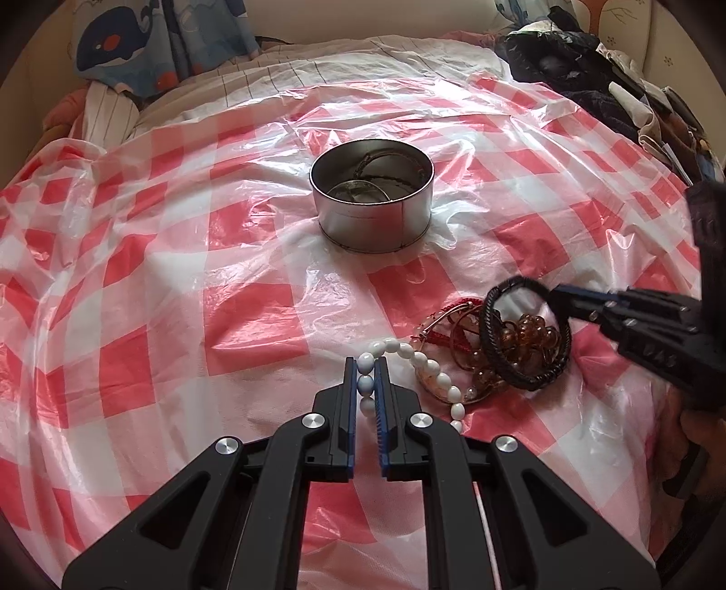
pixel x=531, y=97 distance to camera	38.7 centimetres
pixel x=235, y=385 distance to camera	13.6 centimetres
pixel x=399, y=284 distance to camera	19.2 centimetres
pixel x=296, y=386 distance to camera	14.1 centimetres
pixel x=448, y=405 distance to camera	14.2 centimetres
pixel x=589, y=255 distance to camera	19.4 centimetres
